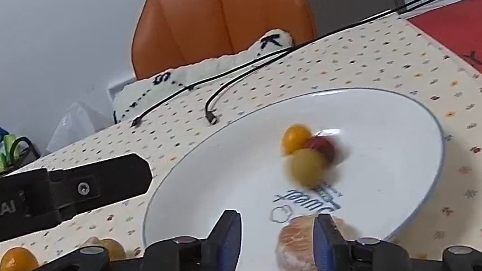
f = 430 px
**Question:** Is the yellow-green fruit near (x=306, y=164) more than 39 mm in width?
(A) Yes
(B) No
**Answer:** (B)

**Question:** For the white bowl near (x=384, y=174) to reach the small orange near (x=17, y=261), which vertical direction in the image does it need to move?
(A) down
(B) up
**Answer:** (A)

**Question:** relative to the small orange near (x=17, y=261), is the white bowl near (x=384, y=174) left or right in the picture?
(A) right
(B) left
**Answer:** (A)

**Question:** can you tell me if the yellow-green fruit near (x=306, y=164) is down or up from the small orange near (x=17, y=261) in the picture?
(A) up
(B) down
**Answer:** (A)

